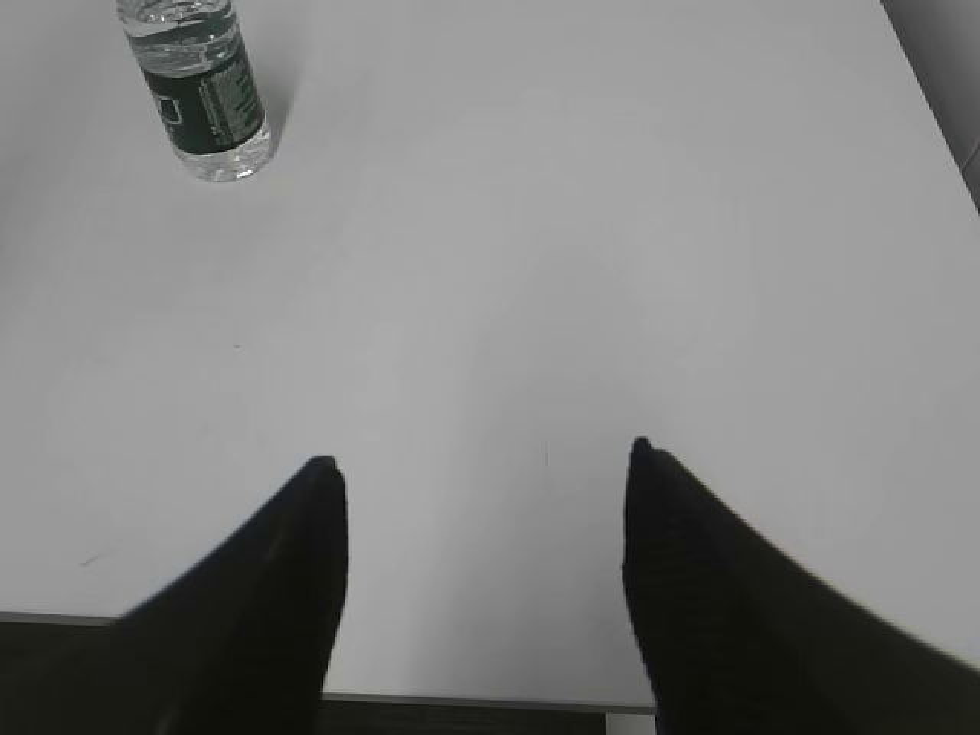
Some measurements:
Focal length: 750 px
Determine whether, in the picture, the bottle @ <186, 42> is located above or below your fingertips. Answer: above
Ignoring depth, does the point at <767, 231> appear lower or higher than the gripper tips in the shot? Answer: higher
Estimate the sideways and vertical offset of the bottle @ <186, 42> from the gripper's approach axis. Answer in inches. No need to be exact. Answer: left by 6, then up by 2
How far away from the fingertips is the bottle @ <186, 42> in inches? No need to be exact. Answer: 14
